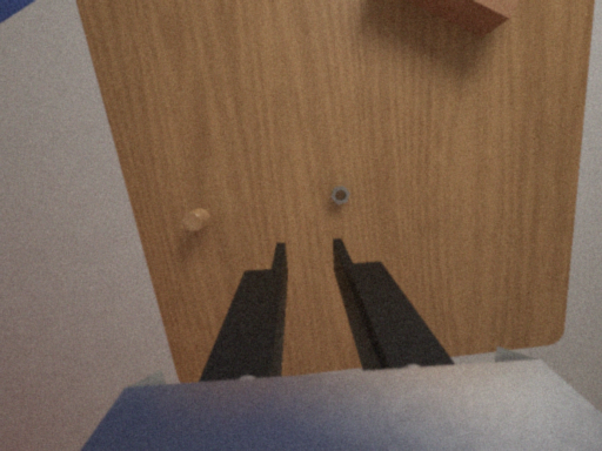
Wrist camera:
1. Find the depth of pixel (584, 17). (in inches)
9.4 inches.
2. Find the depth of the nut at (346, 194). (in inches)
10.3 inches.
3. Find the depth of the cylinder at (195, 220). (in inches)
9.9 inches.
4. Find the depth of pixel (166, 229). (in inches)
10.9 inches.
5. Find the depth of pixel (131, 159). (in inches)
10.3 inches.
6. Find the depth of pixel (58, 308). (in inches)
11.6 inches.
